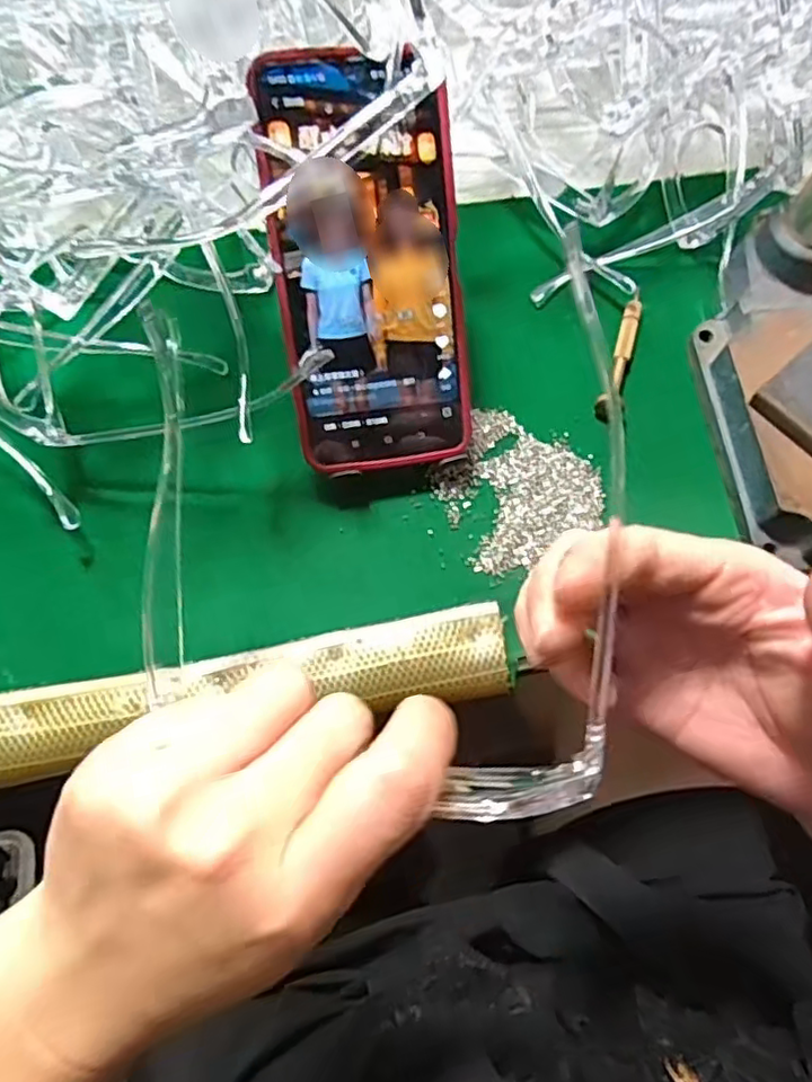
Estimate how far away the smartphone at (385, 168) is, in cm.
30.6
